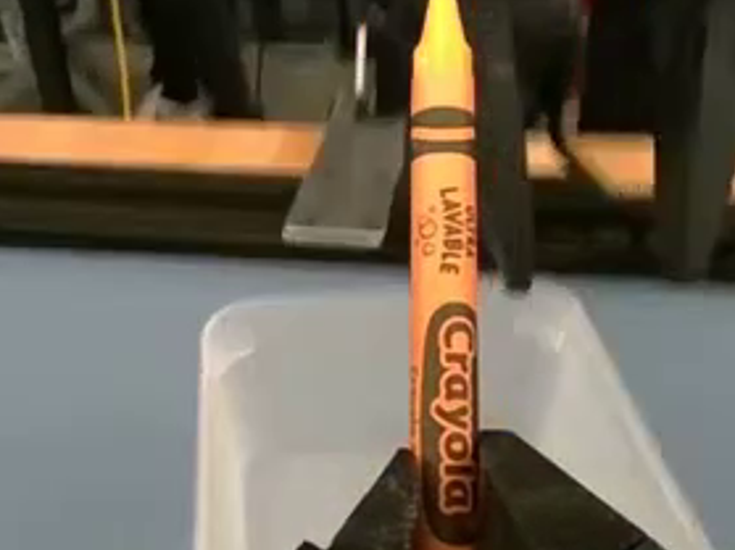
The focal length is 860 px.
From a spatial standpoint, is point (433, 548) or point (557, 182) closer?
point (433, 548)

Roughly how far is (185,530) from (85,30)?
2.053m

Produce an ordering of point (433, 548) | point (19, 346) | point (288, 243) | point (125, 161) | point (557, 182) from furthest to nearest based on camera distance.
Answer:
point (125, 161) → point (557, 182) → point (288, 243) → point (19, 346) → point (433, 548)

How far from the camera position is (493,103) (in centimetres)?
16.2

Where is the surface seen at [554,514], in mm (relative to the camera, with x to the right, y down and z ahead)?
(18, 23, 81)

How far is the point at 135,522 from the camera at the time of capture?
28.9cm

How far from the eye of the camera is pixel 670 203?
6.73 inches

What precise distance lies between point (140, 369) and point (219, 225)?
0.353 feet

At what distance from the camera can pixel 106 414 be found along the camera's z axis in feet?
1.098

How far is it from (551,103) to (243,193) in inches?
6.75

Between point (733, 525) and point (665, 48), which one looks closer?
point (665, 48)

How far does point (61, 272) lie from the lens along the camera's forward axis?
41.6 centimetres

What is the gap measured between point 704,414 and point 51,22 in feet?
6.226

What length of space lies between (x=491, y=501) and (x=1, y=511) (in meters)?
0.259

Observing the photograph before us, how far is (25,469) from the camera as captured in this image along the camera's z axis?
1.018 ft

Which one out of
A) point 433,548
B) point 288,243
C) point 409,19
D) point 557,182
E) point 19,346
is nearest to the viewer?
point 433,548

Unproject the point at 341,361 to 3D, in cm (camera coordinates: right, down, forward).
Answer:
(-1.0, 3.1, 30.2)

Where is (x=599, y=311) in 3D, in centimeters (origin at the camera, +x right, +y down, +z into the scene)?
(10.3, 1.7, 38.8)

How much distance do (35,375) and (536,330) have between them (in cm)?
20.8

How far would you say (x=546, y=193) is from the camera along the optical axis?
1.497 feet

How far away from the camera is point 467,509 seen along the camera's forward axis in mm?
91

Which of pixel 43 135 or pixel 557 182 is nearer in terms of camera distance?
pixel 557 182

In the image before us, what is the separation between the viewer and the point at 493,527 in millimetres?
83
